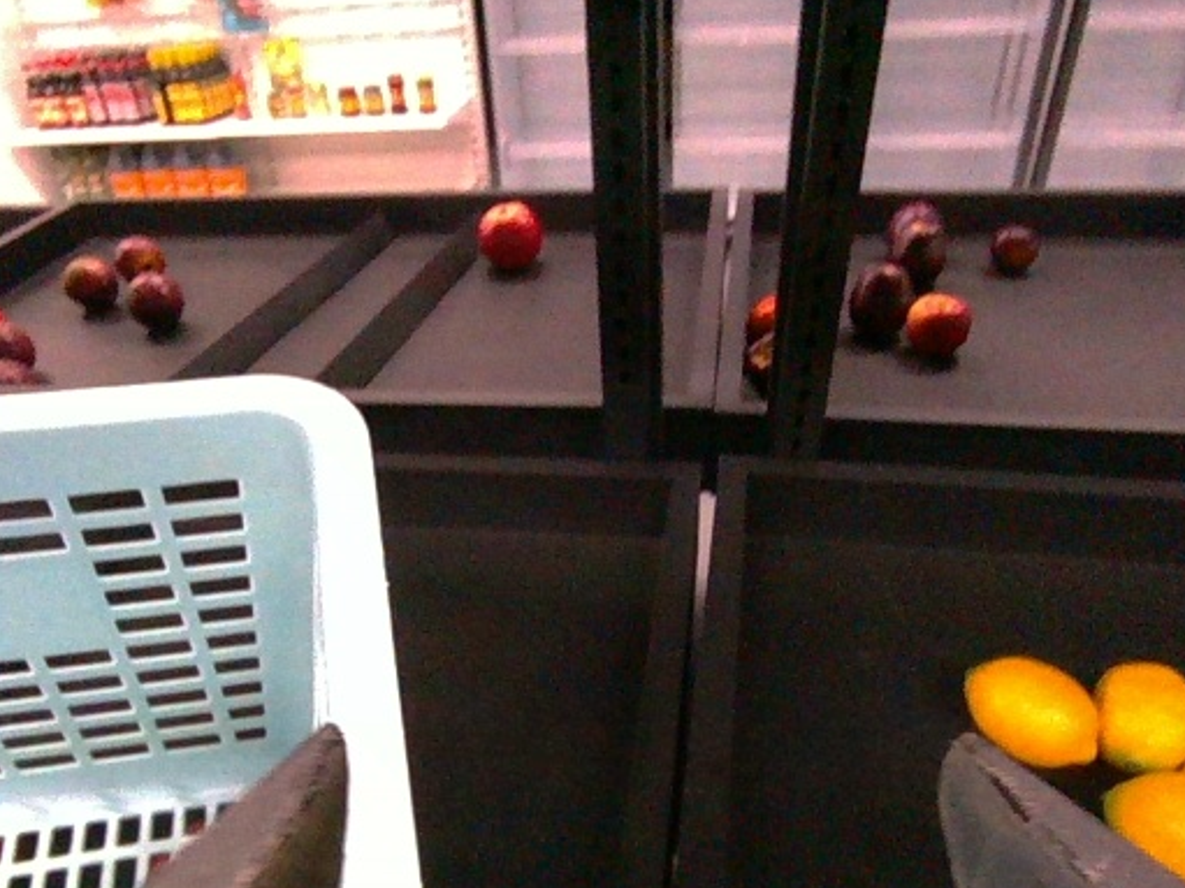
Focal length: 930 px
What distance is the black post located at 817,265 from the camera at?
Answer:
76.7 centimetres.
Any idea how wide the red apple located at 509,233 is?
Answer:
9.5 centimetres.
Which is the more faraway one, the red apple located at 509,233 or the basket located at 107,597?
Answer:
The red apple.
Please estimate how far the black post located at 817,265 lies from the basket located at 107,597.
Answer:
62.4 centimetres.
